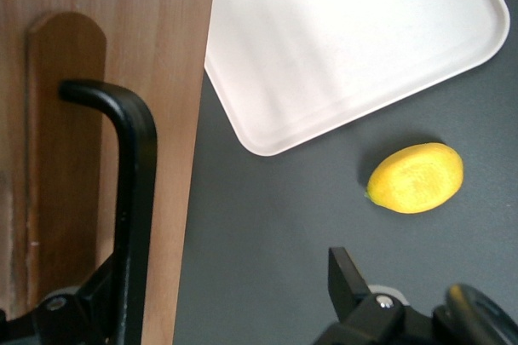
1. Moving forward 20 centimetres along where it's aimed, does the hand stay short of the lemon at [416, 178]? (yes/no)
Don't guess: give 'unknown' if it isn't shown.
No
